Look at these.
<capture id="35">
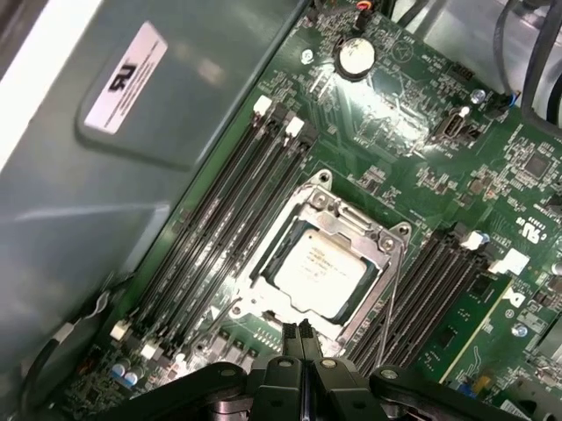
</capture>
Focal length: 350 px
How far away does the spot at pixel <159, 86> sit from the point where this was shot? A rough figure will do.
109 mm
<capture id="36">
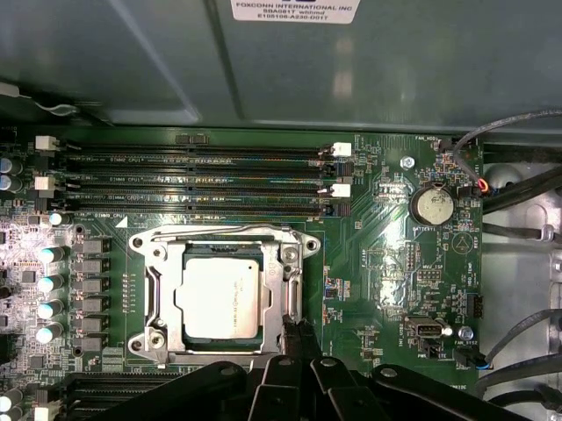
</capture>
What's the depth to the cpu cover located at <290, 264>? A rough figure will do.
186 mm
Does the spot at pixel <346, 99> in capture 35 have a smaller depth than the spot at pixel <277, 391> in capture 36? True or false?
false
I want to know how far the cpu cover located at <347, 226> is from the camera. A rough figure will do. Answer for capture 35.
198 mm
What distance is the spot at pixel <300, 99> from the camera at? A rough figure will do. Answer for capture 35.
201 mm
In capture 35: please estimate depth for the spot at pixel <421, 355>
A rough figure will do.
201 mm
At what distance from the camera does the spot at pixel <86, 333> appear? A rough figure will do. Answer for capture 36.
187 mm
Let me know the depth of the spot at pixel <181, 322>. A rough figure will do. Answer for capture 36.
182 mm
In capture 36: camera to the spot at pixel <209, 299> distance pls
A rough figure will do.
182 mm
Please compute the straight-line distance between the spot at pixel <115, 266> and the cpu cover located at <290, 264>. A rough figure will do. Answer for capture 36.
95 mm
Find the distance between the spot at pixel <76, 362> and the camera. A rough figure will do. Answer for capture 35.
212 mm
